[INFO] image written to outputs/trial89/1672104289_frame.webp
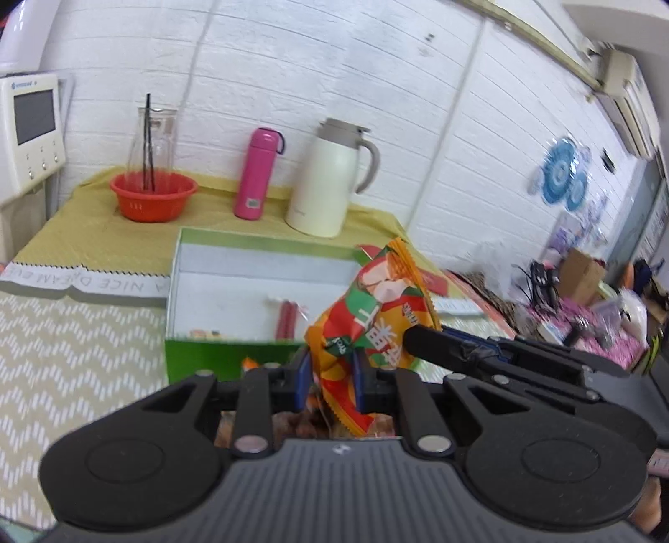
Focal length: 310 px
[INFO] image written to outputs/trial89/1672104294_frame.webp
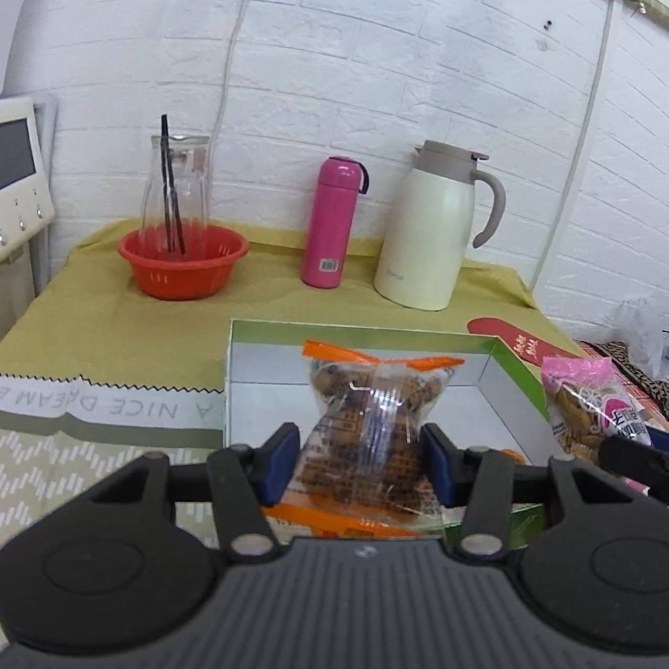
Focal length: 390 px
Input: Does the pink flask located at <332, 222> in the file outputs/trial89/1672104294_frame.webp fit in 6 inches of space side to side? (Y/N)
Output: Y
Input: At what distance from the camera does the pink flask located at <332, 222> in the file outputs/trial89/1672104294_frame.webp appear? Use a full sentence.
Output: In camera coordinates, the pink flask located at <332, 222> in the file outputs/trial89/1672104294_frame.webp has a depth of 21.9 inches.
